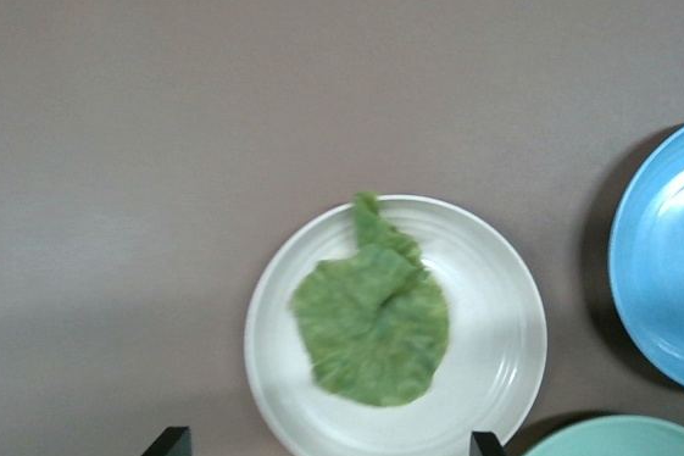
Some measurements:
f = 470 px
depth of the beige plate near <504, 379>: 32.4 centimetres
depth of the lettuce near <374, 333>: 32.0 centimetres
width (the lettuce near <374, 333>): 10.5 centimetres
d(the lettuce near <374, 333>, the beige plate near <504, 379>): 9.5 centimetres
